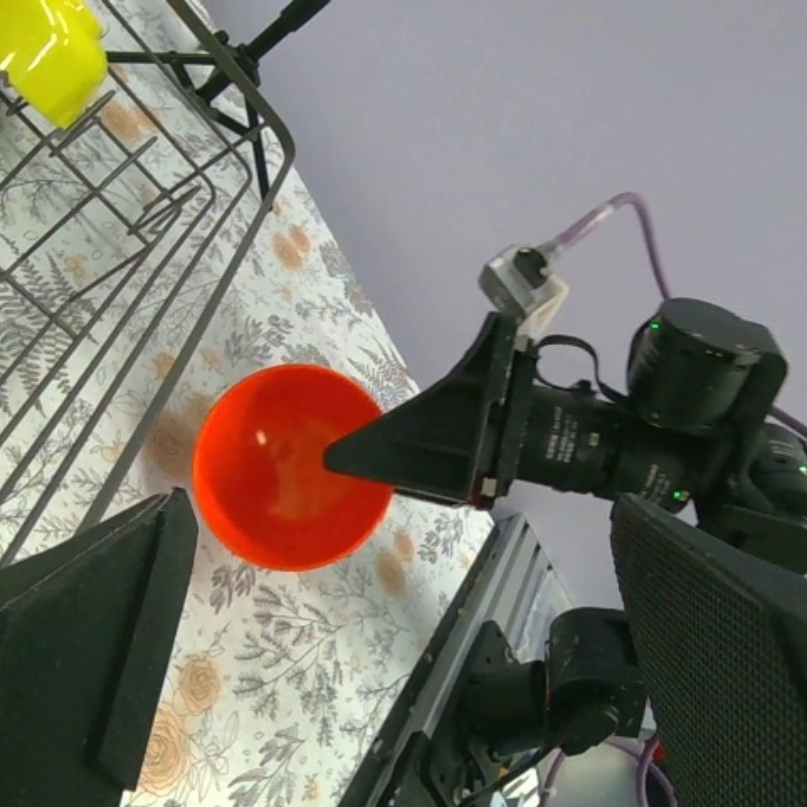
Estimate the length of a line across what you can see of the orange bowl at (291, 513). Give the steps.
Real size ≈ 11.2 cm
Opposite edges: (274, 368), (304, 569)
Apparent size = √((304 − 274)² + (569 − 368)²) = 203 px
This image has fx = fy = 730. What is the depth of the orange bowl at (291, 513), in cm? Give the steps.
Depth = focal length × real size / apparent size = 730 × 11.2 / 203 = 40.3 cm
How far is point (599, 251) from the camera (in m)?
0.749
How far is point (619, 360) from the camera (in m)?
0.776
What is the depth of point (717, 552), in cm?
10.6
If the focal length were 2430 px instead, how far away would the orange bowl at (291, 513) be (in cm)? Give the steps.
Depth = focal length × real size / apparent size = 2430 × 11.2 / 203 = 134.1 cm
